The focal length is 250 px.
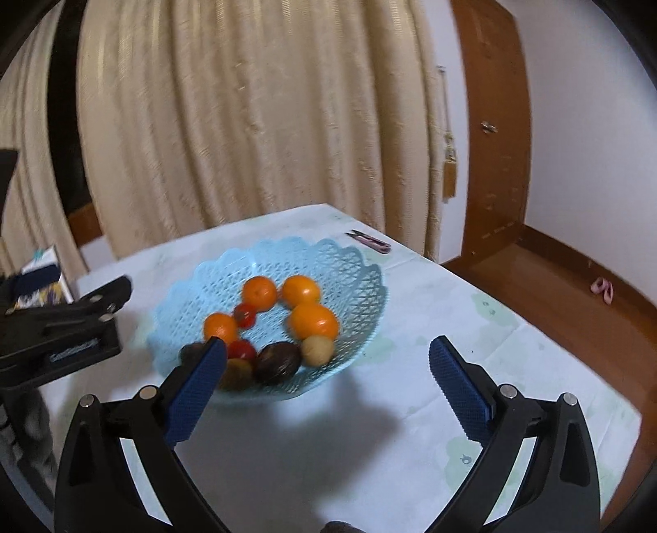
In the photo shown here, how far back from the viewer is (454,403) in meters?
0.078

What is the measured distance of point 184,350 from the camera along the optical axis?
17.5cm

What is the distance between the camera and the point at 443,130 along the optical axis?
30.19 inches

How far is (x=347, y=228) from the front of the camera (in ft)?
1.468

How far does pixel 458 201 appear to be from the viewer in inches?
47.65

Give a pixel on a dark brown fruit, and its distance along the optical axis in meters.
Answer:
(278,361), 0.175 meters

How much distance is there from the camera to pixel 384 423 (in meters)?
0.149

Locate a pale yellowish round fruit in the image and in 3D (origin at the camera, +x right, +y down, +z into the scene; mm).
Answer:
(317, 349), at (-6, 59, 179)

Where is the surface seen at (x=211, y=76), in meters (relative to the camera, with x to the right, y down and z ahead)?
(-0.331, -0.560, 0.516)

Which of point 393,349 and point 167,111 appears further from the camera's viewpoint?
point 167,111

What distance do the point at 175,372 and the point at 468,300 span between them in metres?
0.273

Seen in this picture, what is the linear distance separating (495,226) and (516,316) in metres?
1.676

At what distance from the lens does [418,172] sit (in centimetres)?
81.9

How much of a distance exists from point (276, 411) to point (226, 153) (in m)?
0.715

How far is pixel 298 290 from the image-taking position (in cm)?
24.8

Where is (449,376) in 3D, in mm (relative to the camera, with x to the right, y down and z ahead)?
(49, 42, 84)

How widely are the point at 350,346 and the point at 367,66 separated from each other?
0.819 m

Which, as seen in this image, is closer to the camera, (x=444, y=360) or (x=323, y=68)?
(x=444, y=360)

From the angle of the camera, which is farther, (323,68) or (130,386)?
(323,68)
